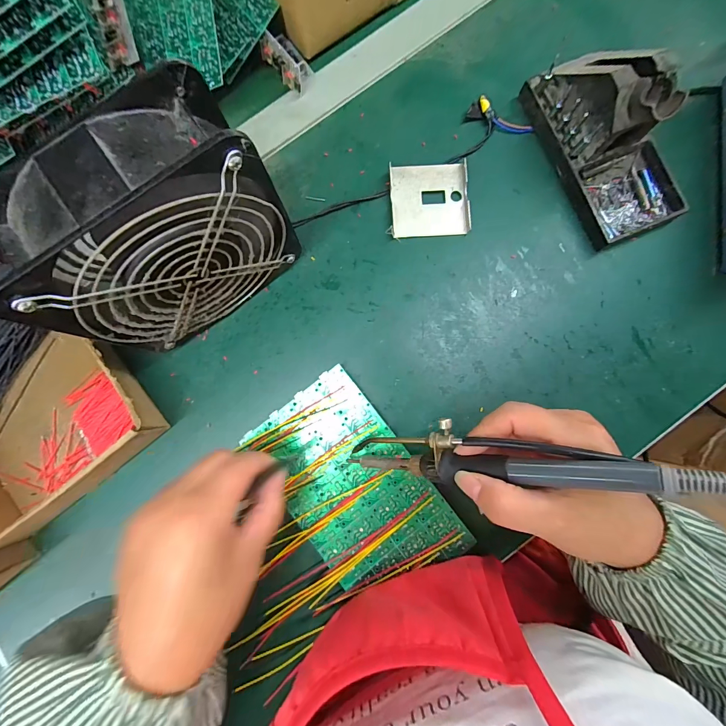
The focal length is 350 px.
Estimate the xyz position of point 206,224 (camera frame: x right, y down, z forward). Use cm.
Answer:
(-8.9, -7.9, 20.0)

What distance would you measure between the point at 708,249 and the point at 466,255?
216 mm

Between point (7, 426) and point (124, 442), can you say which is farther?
point (7, 426)

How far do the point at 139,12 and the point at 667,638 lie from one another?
0.599 m

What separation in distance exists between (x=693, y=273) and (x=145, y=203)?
42.2cm

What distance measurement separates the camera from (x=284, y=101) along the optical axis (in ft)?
1.097

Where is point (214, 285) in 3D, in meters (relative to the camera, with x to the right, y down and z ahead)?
(-0.110, -0.057, 0.260)

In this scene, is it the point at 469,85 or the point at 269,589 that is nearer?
the point at 269,589

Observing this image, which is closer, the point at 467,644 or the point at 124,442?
the point at 467,644

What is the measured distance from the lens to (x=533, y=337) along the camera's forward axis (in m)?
0.303

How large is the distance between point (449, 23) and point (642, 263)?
0.290m

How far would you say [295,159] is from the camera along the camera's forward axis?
32.6 cm

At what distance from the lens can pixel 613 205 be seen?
309mm

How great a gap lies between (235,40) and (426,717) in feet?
1.716

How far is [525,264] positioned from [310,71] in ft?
0.920

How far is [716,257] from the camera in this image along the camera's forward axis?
310mm

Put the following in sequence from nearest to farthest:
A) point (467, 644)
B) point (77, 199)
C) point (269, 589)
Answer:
point (77, 199), point (467, 644), point (269, 589)

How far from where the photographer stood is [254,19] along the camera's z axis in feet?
1.053

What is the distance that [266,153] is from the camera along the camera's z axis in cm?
32.3

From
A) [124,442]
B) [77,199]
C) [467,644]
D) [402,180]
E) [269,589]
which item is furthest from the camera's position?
[402,180]

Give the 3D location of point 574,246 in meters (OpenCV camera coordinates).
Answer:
(0.189, -0.105, 0.315)

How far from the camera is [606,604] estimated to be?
8.54 inches

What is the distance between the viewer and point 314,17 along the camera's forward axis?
1.010 feet
